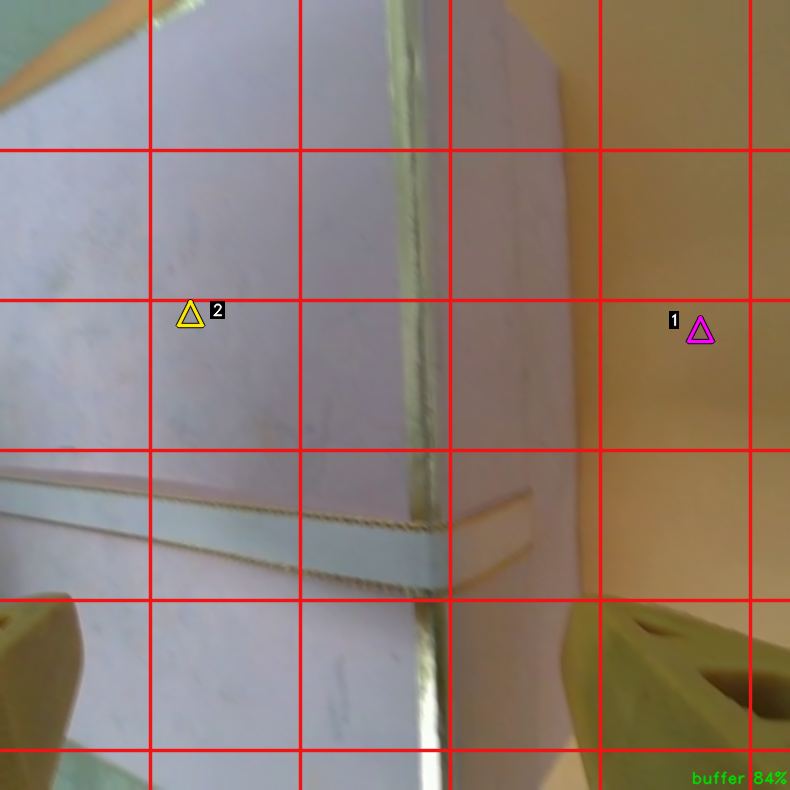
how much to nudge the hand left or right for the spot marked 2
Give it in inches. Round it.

Left: 1 in

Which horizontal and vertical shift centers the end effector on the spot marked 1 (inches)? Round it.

Right: 3 in, up: 1 in

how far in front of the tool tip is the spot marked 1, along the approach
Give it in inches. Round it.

2 in

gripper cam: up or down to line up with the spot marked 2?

Up

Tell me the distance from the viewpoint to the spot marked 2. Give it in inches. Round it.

4 in

